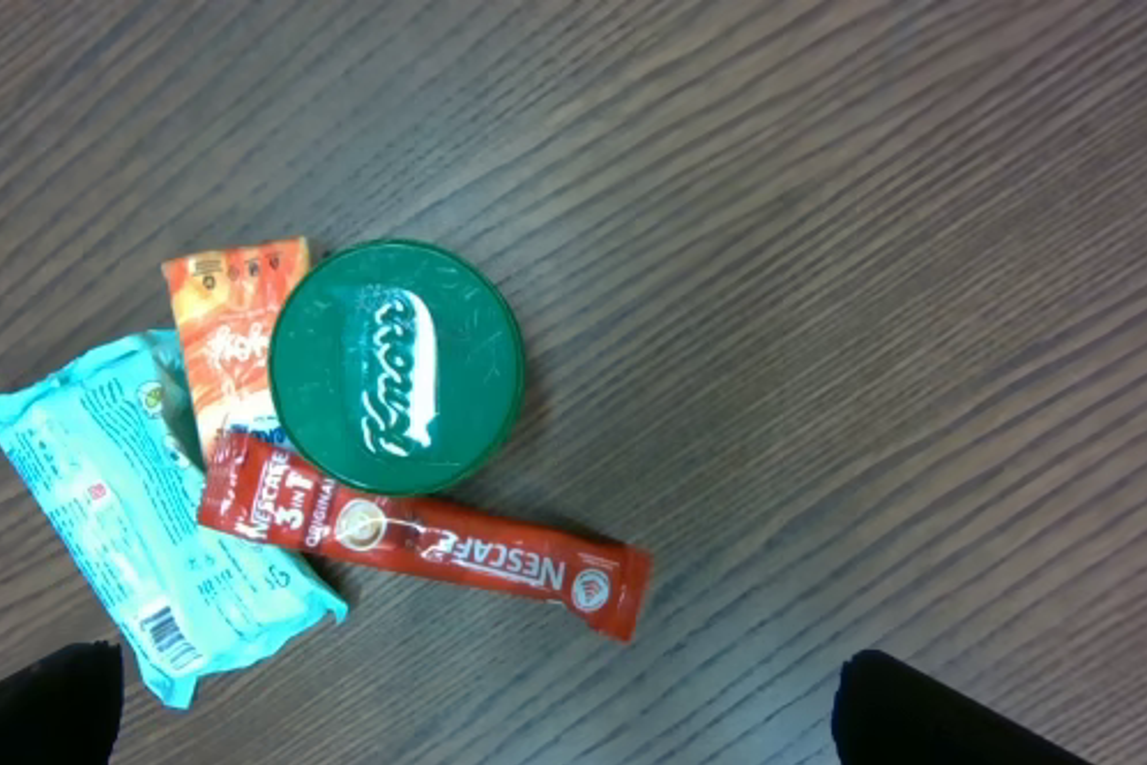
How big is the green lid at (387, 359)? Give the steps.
True size: about 6.5 cm
Endpoints: (306, 278), (485, 458)
Size in the image = sqrt((485 - 306)^2 + (458 - 278)^2) = 254 px
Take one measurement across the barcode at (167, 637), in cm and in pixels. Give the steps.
True size: about 2.2 cm
Endpoints: (153, 615), (187, 667)
Size in the image = sqrt((187 - 153)^2 + (667 - 615)^2) = 62 px
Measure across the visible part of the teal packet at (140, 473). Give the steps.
True size: about 12.3 cm
Endpoints: (73, 363), (255, 660)
Size in the image = sqrt((255 - 73)^2 + (660 - 363)^2) = 348 px
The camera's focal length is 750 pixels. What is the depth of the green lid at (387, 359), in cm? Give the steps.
Distance = focal length * true size / size in the image = 750 * 6.5 / 254 = 19.2 cm
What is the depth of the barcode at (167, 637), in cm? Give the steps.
Distance = focal length * true size / size in the image = 750 * 2.2 / 62 = 26.6 cm
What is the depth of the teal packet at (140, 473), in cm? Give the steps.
Distance = focal length * true size / size in the image = 750 * 12.3 / 348 = 26.5 cm
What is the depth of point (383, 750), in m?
0.284
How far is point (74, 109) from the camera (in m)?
0.274
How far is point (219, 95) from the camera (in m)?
0.271
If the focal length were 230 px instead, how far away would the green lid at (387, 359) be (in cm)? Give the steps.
Distance = focal length * true size / size in the image = 230 * 6.5 / 254 = 5.9 cm
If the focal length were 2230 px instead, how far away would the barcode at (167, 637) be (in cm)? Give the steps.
Distance = focal length * true size / size in the image = 2230 * 2.2 / 62 = 79.1 cm
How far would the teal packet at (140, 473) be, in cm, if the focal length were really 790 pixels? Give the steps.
Distance = focal length * true size / size in the image = 790 * 12.3 / 348 = 27.9 cm
